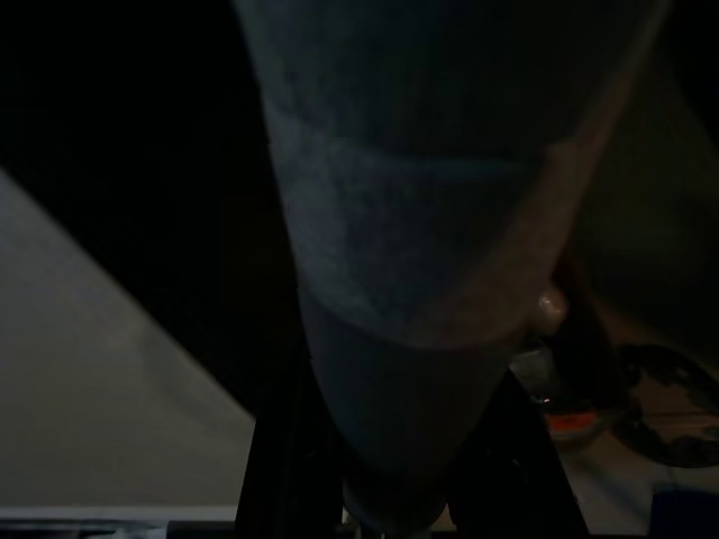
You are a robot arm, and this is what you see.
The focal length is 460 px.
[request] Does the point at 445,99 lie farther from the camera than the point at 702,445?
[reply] No.
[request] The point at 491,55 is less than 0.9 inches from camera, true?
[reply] No.
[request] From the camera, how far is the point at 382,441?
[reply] Approximately 2.6 inches.
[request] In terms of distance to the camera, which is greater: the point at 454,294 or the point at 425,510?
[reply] The point at 425,510.
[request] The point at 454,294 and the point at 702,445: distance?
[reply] Approximately 31.7 inches.
